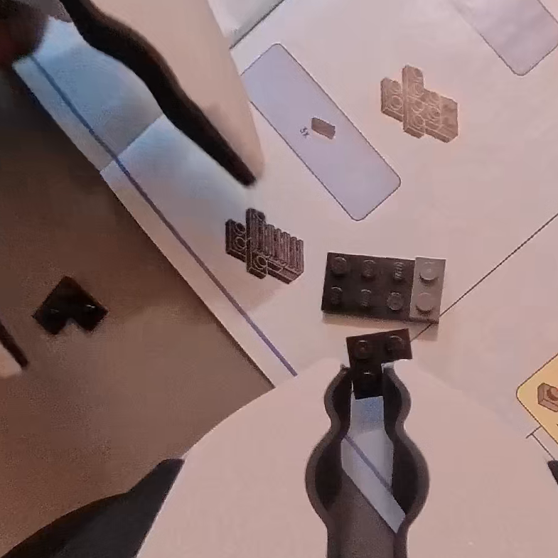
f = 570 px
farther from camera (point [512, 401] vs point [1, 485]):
point [1, 485]
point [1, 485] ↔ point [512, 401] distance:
152 mm
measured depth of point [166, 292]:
179 mm
